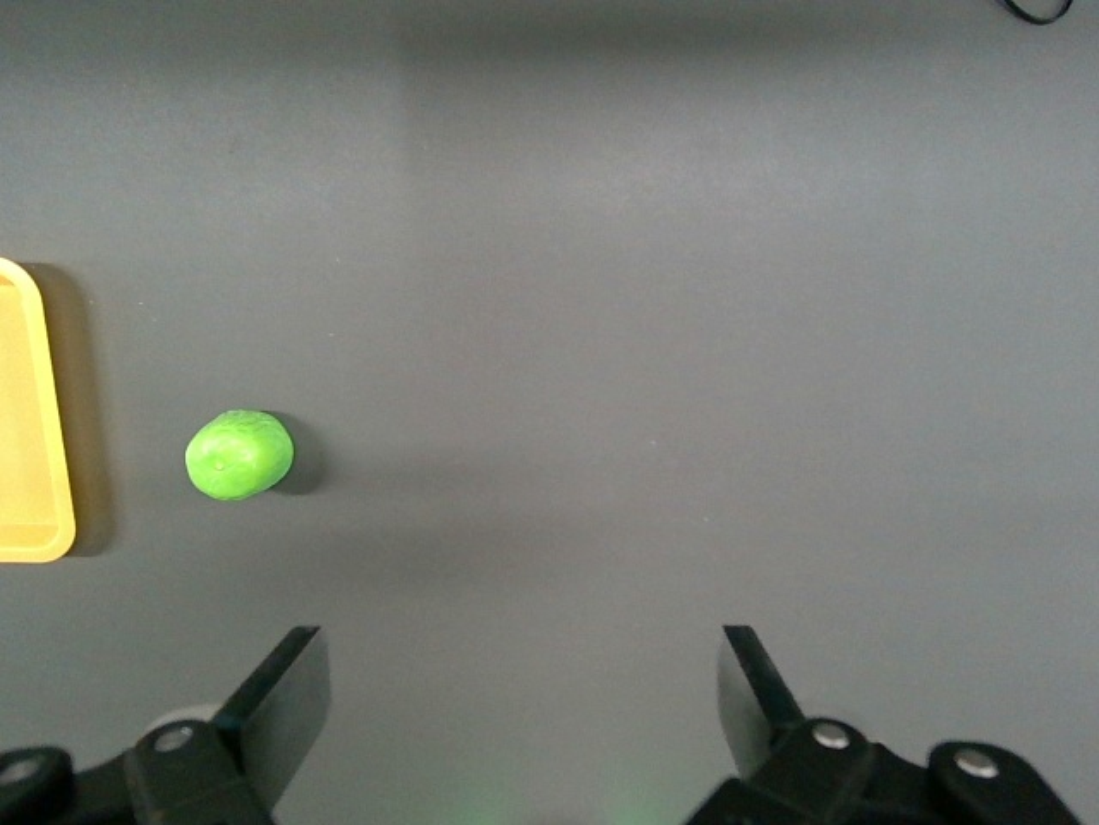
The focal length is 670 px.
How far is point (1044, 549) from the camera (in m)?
0.598
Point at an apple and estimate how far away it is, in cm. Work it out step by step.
Position in the image: (237, 454)
Opposite edges: (215, 420), (263, 493)
Size in pixels = √((263 - 215)² + (493 - 420)²) = 87 px
Actual size ≈ 7.0 cm
Depth = focal length × actual size / size in pixels = 670 × 7.0 / 87 = 53.9 cm
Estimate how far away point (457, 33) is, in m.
0.513
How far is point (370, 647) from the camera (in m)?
0.627
